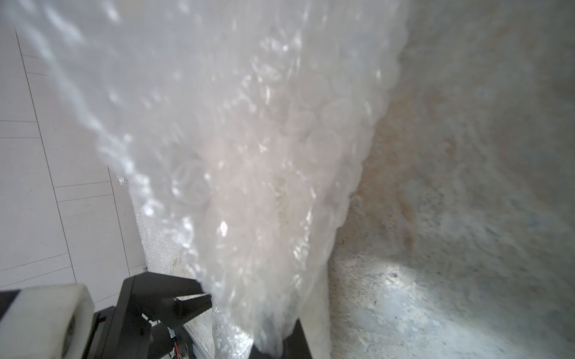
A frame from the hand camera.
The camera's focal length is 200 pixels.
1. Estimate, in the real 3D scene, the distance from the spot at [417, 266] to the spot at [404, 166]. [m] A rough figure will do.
About 0.04 m
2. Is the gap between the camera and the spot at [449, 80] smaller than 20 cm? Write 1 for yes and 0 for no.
1
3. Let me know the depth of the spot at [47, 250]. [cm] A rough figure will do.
About 52 cm
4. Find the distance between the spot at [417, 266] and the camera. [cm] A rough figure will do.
About 10 cm
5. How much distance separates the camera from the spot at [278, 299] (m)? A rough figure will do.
About 0.09 m
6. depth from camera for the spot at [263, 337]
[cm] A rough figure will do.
About 7 cm
